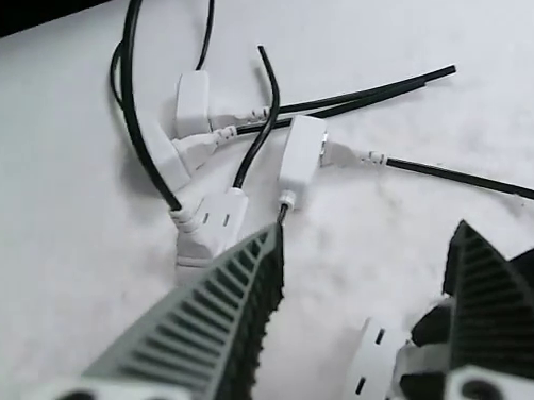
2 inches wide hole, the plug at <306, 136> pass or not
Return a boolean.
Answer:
True
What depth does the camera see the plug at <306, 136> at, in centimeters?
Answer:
The plug at <306, 136> sits about 27.4 centimeters away.
